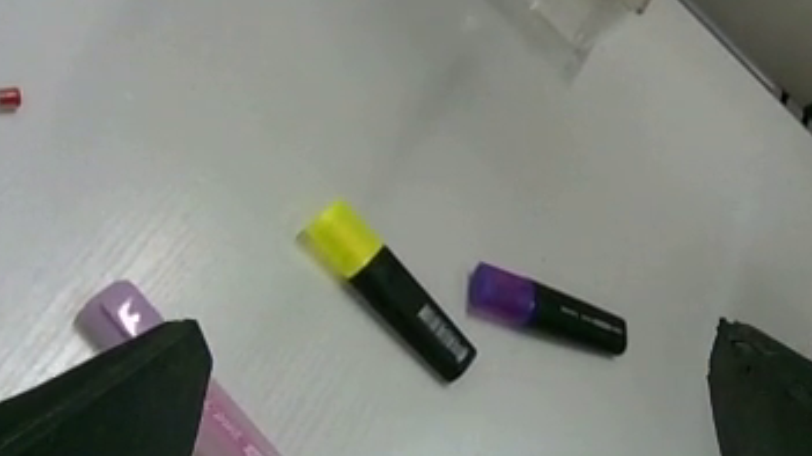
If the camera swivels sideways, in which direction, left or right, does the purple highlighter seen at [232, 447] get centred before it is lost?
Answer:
left
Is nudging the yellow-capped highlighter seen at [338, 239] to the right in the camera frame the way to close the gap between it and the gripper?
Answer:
yes
